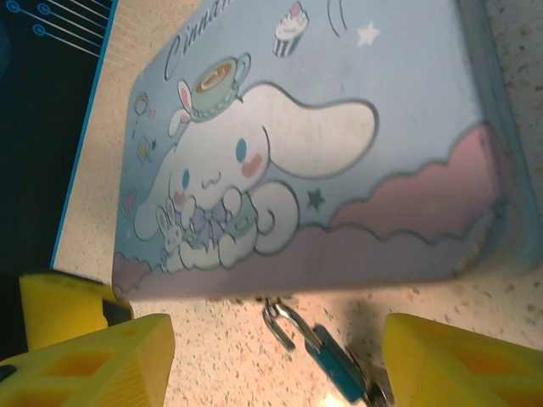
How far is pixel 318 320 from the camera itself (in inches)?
6.50

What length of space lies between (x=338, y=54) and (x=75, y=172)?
68.2cm

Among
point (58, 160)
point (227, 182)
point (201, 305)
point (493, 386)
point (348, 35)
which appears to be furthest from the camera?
point (58, 160)

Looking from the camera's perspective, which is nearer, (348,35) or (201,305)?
(348,35)

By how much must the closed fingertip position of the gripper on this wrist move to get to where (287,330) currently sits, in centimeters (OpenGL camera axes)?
(0.6, -3.2, -8.5)

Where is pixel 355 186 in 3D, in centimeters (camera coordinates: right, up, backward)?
(1.9, 0.5, -7.6)

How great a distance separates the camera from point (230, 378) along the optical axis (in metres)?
0.20

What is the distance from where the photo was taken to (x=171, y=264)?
130 mm

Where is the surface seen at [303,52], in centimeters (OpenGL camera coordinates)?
(0.9, 4.4, -9.5)

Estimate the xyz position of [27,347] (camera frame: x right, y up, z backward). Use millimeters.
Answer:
(-122, -70, -163)

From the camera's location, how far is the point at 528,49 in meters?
0.12

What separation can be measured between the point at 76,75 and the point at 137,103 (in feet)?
1.84

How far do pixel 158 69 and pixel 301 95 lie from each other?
4.39 inches

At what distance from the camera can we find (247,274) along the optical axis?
9.8 centimetres

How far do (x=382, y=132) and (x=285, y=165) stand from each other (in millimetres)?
29

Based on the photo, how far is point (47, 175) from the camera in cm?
61.9

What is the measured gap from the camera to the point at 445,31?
0.218 feet

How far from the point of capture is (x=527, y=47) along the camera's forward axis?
119 mm

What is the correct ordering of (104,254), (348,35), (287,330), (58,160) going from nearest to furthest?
(348,35), (287,330), (104,254), (58,160)

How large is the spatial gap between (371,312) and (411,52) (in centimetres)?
11.1

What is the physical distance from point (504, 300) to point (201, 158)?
118mm

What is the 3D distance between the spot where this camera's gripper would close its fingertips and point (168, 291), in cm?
5.5

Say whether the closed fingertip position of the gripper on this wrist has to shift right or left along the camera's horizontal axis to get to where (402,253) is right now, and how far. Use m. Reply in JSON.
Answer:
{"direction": "right", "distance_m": 0.025}

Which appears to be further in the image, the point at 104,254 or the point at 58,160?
the point at 58,160

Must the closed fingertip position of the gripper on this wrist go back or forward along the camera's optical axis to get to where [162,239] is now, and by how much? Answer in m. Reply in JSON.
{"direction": "forward", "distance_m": 0.046}

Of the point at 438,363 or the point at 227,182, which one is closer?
the point at 438,363

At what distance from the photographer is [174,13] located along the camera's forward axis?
37.6 centimetres
